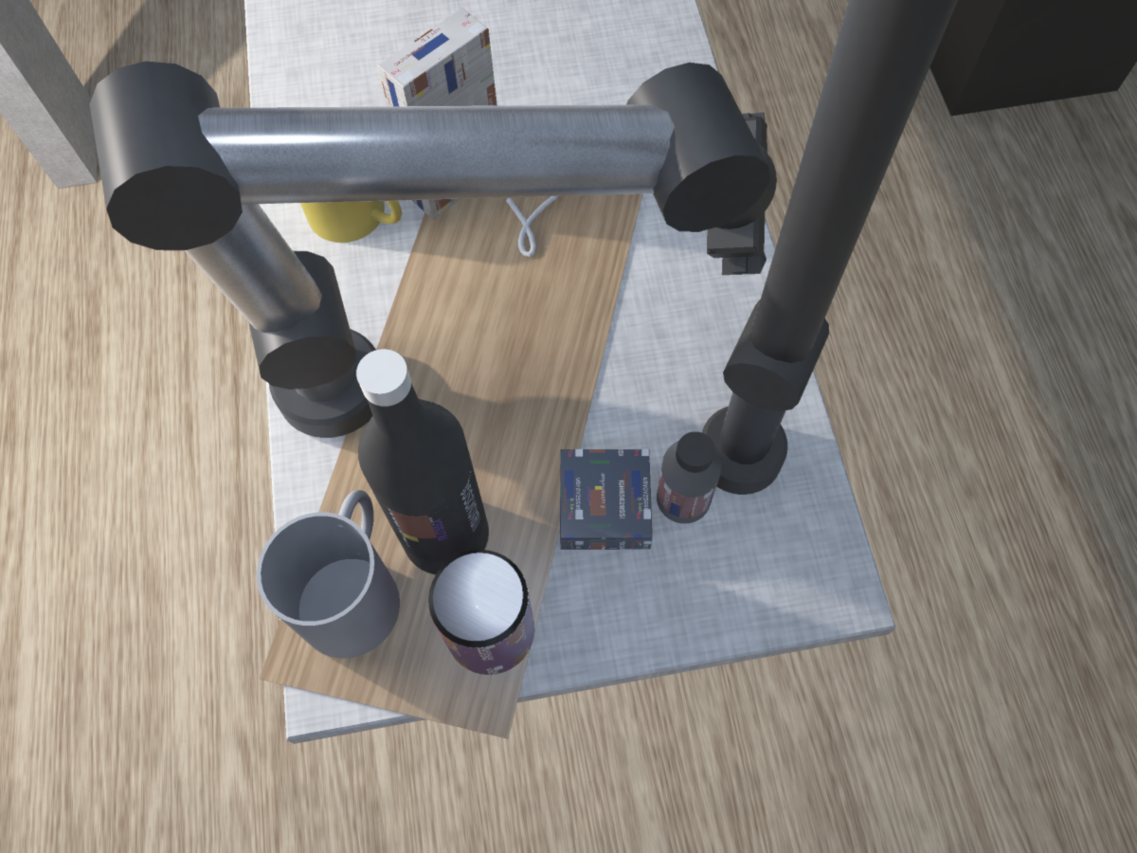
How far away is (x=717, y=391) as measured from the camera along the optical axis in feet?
3.043

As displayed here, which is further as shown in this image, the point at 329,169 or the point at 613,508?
the point at 613,508

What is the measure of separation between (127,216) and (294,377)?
23.5 centimetres

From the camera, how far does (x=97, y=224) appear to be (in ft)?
6.644

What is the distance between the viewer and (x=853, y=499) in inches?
34.69

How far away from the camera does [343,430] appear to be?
900 millimetres

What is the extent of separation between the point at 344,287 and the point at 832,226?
566 millimetres

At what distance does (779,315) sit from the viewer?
0.644 metres

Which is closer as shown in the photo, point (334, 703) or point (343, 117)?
point (343, 117)

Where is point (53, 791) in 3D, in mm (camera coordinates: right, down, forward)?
(-808, 573, 1569)

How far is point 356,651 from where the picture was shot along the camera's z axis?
32.05 inches

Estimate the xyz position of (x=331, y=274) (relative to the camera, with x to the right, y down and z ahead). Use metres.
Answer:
(-0.195, -0.125, 0.823)

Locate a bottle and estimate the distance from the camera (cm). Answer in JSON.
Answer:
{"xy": [418, 466], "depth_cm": 66.8}

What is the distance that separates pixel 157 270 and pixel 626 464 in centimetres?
144.9

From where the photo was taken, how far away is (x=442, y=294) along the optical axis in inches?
38.34

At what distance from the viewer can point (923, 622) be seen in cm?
166.0

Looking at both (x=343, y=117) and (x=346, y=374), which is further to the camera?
(x=346, y=374)

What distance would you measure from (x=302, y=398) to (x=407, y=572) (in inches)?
7.20
